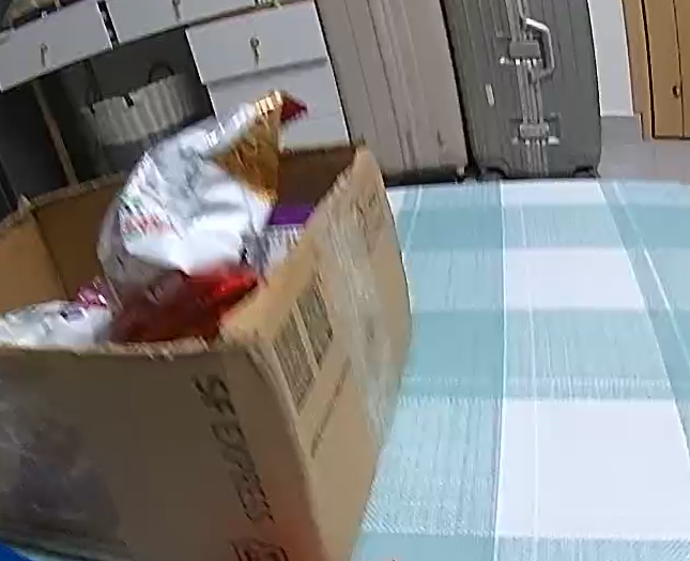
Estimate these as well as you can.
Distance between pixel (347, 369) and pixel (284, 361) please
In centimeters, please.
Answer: about 5.6 cm
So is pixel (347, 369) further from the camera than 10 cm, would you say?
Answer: yes
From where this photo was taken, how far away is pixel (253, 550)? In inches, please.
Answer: about 7.9 in
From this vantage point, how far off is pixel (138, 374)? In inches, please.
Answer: about 6.8 in
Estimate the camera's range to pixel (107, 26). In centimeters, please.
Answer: about 185.9 cm
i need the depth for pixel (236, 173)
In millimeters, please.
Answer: about 255 mm
